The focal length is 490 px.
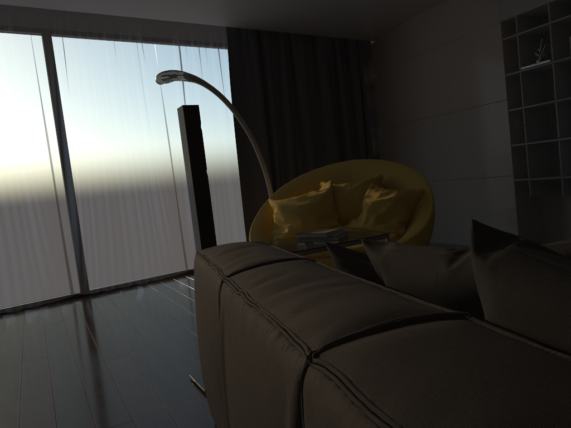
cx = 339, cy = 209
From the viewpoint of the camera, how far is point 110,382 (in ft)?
7.89

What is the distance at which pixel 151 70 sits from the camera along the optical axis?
5017 mm

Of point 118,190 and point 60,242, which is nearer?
point 60,242

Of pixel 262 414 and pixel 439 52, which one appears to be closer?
pixel 262 414

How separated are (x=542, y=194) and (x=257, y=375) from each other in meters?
4.15

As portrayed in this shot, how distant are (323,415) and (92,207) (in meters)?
4.74

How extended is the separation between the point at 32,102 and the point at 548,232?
493 centimetres

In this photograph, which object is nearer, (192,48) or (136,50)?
(136,50)

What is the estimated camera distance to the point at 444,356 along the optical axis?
0.55 m

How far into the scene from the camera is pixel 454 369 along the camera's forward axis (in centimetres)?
51

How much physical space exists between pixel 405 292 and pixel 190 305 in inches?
126

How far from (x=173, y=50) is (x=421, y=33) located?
265 cm

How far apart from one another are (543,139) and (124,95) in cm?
407

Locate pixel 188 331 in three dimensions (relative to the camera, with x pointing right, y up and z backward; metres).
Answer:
(-0.96, -0.78, -3.12)

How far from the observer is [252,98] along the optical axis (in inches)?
210

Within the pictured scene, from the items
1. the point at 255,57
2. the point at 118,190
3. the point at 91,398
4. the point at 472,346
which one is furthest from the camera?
the point at 255,57

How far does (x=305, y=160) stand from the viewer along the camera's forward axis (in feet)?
18.9

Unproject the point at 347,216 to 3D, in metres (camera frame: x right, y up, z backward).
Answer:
(0.06, -0.06, -4.02)

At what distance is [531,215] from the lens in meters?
4.67

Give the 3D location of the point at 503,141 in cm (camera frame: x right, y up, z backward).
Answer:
(153, 63, -458)

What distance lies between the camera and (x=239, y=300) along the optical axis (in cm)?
108

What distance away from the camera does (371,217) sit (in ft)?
12.2

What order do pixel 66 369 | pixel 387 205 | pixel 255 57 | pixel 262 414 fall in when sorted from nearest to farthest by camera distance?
pixel 262 414, pixel 66 369, pixel 387 205, pixel 255 57
